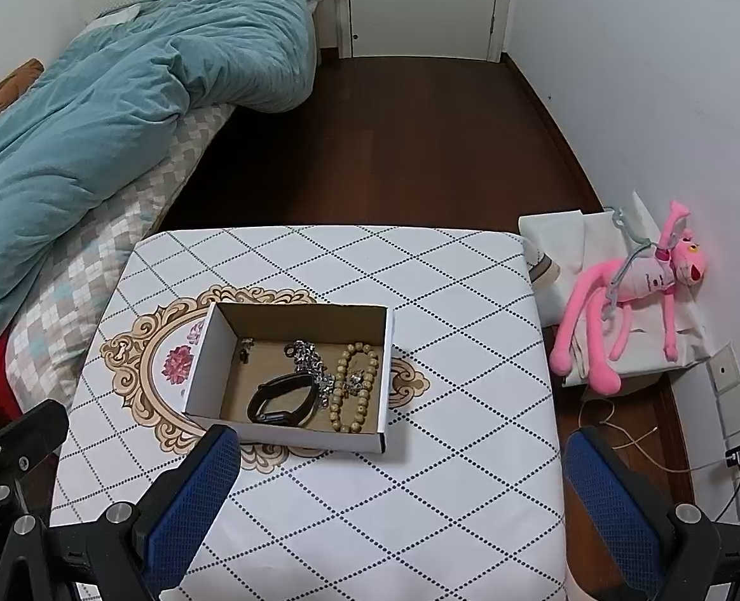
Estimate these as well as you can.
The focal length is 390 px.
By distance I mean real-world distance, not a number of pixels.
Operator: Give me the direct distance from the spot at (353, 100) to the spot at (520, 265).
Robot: 58.5 in
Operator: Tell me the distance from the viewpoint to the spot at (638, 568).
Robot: 2.2 in
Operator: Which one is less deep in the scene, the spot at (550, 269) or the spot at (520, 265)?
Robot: the spot at (520, 265)
